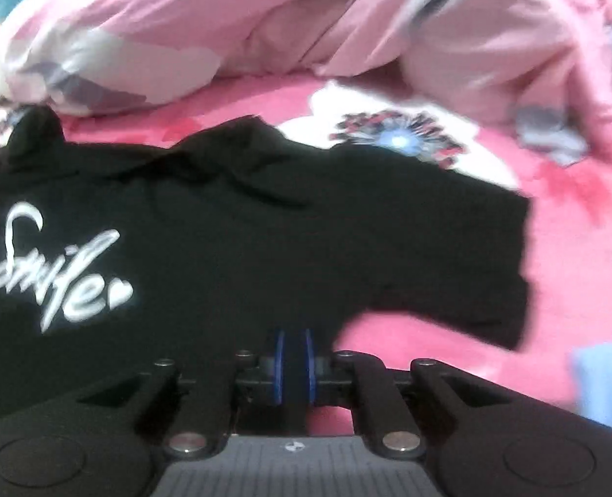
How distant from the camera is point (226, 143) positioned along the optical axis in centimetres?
27.7

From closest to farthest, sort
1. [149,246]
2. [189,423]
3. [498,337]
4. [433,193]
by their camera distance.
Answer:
[189,423]
[498,337]
[149,246]
[433,193]

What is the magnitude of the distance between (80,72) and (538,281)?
1.579 feet

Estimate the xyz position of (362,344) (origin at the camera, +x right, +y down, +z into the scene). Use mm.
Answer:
(29, 49, 182)

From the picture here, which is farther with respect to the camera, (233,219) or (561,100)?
(561,100)

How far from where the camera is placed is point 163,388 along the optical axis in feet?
0.251

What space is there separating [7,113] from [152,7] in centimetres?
29.3

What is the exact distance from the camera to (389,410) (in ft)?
0.229

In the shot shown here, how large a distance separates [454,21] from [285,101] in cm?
19.7

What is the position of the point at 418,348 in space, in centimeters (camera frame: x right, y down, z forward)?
(5.9, 5.2, 18.2)

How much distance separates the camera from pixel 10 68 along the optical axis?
32.6 centimetres

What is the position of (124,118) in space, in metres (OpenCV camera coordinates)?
(-0.195, -0.141, 0.344)

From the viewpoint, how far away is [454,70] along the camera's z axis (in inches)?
13.32

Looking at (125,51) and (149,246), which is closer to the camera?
(149,246)

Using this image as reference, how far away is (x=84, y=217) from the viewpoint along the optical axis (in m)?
0.230

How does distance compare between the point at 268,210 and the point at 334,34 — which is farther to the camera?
the point at 334,34

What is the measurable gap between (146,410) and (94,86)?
1.380ft

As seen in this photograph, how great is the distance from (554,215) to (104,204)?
1.209 feet

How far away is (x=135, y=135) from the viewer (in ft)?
1.050

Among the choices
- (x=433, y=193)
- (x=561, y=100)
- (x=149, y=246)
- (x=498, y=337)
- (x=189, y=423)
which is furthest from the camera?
(x=561, y=100)

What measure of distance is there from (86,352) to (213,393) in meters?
0.125

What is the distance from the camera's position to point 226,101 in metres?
0.359

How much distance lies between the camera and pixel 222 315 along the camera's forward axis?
18.4cm
